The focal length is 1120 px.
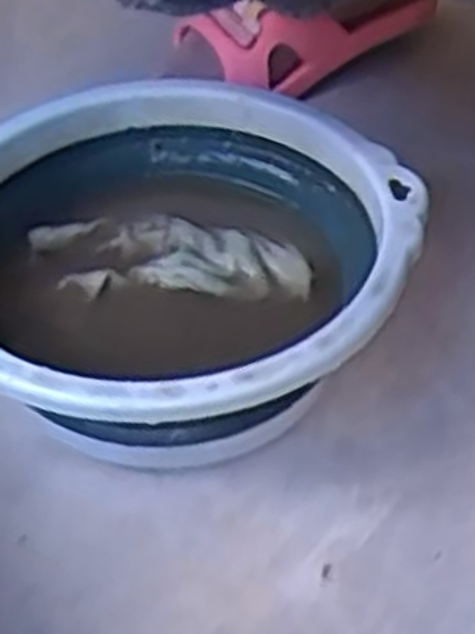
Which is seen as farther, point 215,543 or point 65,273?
point 65,273

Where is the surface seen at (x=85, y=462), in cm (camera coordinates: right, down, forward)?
(-7.4, 7.1, 54.0)

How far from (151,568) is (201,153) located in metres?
0.24

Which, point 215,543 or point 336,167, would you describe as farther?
point 336,167

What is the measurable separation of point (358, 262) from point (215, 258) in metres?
0.07

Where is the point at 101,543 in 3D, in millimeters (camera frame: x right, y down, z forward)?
(-62, 103, 506)

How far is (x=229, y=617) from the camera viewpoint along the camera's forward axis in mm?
474

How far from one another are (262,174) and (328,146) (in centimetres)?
4.3

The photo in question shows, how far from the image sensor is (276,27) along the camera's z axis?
734mm

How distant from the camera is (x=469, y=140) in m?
0.74

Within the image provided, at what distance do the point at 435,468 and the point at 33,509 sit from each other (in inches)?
7.50

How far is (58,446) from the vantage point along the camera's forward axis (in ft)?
1.80

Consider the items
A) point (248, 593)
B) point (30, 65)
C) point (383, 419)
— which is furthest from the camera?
point (30, 65)

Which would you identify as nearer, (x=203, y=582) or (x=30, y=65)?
(x=203, y=582)

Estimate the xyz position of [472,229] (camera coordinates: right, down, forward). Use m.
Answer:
(0.140, -0.051, 0.667)

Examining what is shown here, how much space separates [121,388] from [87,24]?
48.1 cm

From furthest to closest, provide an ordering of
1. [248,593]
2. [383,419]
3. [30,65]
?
[30,65] → [383,419] → [248,593]

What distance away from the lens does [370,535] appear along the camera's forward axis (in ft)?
1.65

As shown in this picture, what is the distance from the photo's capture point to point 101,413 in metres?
0.46

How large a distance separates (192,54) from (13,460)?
334 millimetres

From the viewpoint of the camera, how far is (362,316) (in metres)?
0.48

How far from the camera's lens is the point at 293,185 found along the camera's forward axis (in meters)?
0.59

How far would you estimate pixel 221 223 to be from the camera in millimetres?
594
